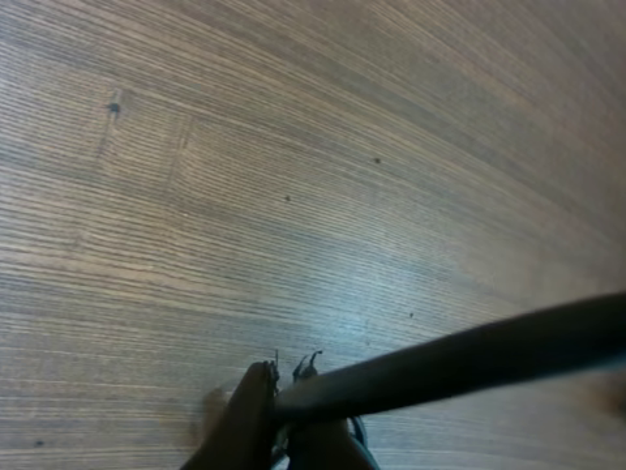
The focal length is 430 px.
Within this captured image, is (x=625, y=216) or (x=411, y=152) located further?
(x=625, y=216)

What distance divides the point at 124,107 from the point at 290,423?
187 millimetres

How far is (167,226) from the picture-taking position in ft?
0.727

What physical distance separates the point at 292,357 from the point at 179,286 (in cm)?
8.9

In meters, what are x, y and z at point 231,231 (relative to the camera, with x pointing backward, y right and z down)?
(-0.241, -0.047, -0.002)

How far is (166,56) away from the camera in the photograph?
21.3 cm

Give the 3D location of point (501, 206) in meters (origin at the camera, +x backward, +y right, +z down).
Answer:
(-0.364, 0.157, -0.023)

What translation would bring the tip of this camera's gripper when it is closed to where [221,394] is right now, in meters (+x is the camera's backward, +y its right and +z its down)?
(-0.152, -0.047, 0.061)

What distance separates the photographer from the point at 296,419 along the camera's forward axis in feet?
0.228

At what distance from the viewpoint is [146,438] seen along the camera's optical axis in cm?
22.6

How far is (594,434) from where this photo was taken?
0.485 metres

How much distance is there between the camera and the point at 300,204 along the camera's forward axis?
0.263 m

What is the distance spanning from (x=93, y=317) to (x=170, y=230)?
0.192ft

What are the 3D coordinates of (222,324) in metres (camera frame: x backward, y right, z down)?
(-0.243, -0.053, 0.052)

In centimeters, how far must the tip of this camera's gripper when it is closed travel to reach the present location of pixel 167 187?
15.5

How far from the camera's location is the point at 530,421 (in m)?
0.418

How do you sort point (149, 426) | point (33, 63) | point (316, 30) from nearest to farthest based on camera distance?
1. point (33, 63)
2. point (149, 426)
3. point (316, 30)

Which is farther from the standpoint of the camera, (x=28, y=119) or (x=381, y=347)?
(x=381, y=347)

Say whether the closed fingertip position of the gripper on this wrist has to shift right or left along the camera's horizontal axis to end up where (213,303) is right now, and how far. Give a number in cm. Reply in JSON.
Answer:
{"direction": "left", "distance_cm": 5.0}

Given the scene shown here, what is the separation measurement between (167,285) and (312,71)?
153 millimetres

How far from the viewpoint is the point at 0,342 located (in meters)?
0.186

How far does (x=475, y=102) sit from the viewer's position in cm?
33.6

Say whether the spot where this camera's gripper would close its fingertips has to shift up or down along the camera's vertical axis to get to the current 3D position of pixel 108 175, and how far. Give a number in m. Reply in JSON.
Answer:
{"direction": "up", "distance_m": 0.064}

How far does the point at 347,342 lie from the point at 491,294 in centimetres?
14.9

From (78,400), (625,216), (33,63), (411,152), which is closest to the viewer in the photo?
(33,63)

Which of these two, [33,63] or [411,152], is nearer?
[33,63]

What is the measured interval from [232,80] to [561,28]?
12.51 inches
